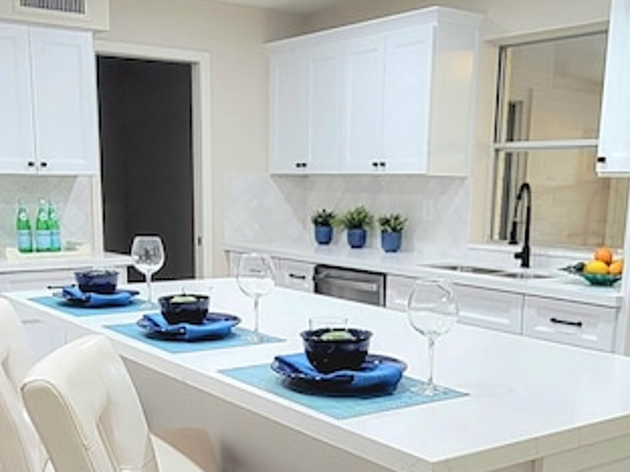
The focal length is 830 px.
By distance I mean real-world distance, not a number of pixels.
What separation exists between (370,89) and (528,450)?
3.81 meters

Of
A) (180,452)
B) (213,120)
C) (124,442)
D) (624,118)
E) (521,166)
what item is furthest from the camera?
(213,120)

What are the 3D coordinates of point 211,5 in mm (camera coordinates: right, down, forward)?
(-656, -1416, 5568)

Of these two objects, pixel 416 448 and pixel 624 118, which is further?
pixel 624 118

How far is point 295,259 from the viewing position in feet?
16.6

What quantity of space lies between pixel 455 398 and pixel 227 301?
1.34 meters

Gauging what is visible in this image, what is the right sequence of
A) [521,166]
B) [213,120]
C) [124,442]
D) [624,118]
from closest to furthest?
[124,442] < [624,118] < [521,166] < [213,120]

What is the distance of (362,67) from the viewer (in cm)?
501

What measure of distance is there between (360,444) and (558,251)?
3.18 metres

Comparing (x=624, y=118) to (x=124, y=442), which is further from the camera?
(x=624, y=118)

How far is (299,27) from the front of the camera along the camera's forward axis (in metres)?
5.94

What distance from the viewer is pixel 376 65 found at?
16.1 ft

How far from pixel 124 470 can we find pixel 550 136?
3.46 metres

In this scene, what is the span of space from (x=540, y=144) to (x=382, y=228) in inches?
42.1

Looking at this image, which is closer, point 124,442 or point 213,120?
point 124,442

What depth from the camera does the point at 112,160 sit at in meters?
6.98

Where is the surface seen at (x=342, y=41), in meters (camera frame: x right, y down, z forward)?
(0.16, -1.11, 5.15)

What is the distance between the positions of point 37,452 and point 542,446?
1.24 metres

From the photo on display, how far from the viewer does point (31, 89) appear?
15.2 ft

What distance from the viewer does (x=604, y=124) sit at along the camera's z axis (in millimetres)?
3722

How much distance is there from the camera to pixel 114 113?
6996mm

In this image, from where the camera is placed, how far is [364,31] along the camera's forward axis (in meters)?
4.97

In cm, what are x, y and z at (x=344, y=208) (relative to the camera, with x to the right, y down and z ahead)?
(20, -15, 563)
